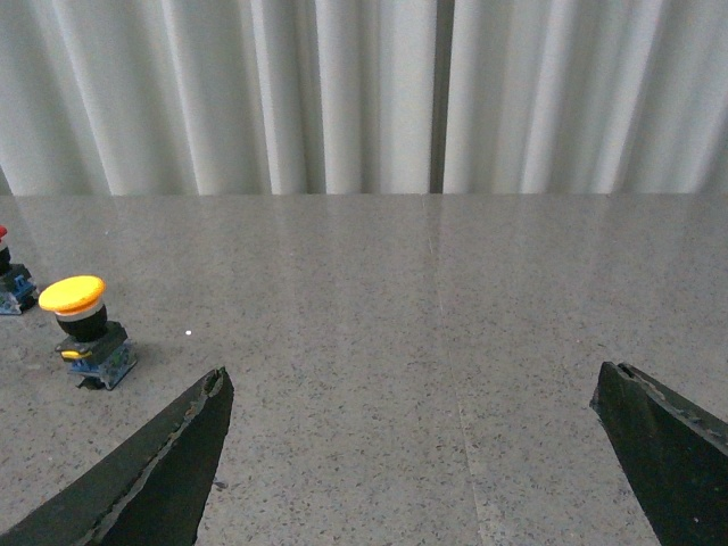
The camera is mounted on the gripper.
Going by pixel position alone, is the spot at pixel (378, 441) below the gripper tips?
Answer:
Yes.
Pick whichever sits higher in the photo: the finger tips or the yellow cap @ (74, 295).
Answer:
The yellow cap @ (74, 295) is higher in the photo.
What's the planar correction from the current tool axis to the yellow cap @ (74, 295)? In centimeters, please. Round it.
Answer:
Go 20 centimeters left and 9 centimeters down.
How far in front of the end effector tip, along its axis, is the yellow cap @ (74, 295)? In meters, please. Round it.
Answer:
0.18 meters more.
